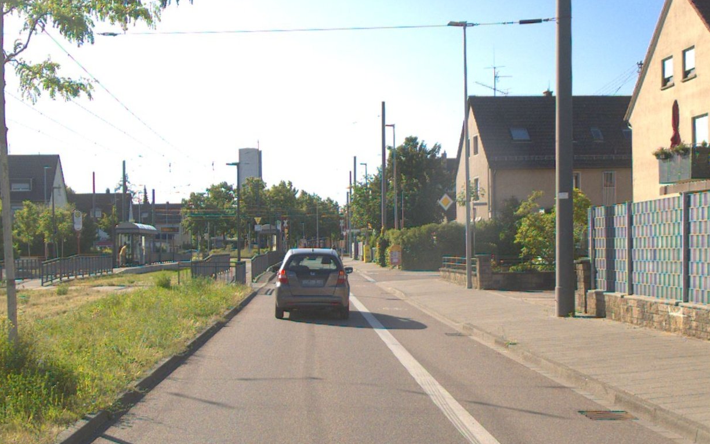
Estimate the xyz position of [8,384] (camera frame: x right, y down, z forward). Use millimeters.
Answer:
(-3124, 1394, 8315)

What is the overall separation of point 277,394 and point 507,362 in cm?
442

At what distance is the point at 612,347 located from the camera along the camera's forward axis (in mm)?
13415

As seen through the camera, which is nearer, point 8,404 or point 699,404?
point 8,404

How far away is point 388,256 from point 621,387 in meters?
52.8

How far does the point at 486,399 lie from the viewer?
991 cm

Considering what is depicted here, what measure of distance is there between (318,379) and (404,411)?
8.37 feet

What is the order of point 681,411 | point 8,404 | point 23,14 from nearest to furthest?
1. point 8,404
2. point 681,411
3. point 23,14

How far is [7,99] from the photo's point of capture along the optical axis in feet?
30.5

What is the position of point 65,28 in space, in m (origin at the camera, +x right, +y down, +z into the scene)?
(-2.97, -1.89, 9.58)

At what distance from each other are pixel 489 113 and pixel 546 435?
54.0 metres

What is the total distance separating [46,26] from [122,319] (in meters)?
7.68

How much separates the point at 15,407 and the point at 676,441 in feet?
18.1

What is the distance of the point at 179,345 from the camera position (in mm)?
13440

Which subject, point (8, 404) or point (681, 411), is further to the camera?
point (681, 411)

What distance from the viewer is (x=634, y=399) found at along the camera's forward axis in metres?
9.57

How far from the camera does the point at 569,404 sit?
382 inches

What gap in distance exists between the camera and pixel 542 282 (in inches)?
1238

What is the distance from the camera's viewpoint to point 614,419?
8.75 metres

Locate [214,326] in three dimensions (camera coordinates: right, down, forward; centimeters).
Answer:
(-263, 186, 1738)

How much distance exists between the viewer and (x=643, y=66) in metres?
39.4

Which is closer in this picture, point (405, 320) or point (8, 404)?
point (8, 404)

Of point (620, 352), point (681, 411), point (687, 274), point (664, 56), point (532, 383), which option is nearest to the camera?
point (681, 411)
